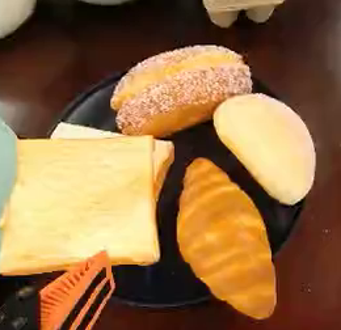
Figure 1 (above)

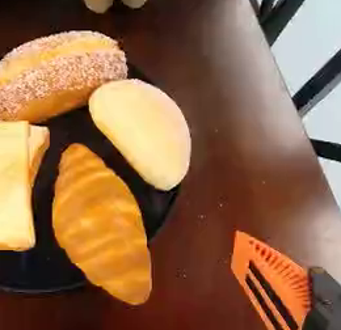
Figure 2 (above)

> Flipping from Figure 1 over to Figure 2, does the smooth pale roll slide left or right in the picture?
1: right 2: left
2
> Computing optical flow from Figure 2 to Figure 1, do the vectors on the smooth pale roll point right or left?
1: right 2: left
1
